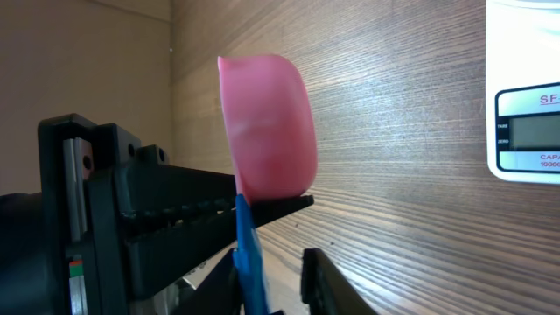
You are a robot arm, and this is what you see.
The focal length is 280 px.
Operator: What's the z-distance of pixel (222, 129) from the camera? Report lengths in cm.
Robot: About 53.9 cm from the camera.
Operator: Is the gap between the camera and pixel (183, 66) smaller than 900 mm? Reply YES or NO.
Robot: YES.
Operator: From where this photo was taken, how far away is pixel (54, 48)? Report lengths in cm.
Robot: Its depth is about 60.1 cm.
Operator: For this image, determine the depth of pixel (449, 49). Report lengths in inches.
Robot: Around 9.2 in.
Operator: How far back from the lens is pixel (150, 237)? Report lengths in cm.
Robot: Around 10.2 cm.
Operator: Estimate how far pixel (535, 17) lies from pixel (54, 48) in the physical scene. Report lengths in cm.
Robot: They're about 78.0 cm apart.
